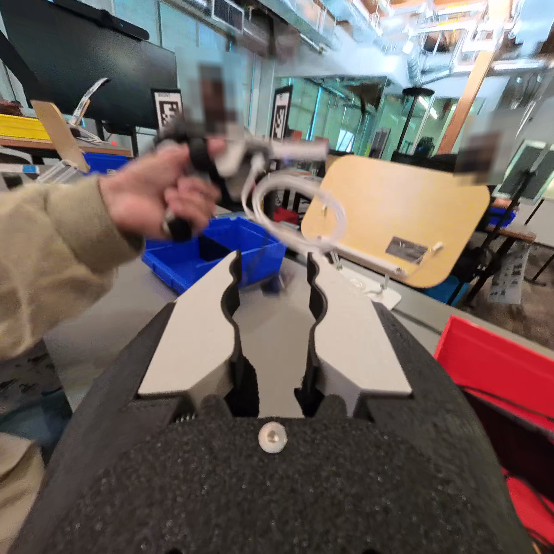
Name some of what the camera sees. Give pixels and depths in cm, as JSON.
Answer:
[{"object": "red bin", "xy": [494, 359], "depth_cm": 38.0}, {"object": "blue bin", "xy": [179, 264], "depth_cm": 60.7}, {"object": "grey table", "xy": [269, 329], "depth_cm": 45.1}, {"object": "beige sleeve", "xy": [45, 254], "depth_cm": 23.5}, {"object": "white stand", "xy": [369, 260], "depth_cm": 49.4}]

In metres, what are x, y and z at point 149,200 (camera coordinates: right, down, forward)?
(-0.141, -0.085, 0.258)

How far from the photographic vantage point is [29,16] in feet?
7.436

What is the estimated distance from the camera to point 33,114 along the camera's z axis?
2859 mm

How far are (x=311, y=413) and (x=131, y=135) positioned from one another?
406.6 centimetres

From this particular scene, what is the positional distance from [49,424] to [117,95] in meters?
3.999

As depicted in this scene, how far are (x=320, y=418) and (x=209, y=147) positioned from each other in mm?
282

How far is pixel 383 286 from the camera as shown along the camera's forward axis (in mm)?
619

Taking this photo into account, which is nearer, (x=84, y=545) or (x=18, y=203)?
(x=84, y=545)

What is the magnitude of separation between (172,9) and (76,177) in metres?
5.047

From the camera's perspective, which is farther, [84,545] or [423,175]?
[423,175]

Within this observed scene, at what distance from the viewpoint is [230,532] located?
0.125 ft

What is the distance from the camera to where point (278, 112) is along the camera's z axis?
1142 mm

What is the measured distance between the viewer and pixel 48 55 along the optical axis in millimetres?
2438

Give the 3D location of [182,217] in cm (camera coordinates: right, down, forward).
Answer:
(-10.7, -6.8, 26.2)

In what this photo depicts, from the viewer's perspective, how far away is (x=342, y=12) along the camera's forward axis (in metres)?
3.469

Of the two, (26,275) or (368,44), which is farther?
(368,44)

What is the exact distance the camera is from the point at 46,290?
24.3 cm
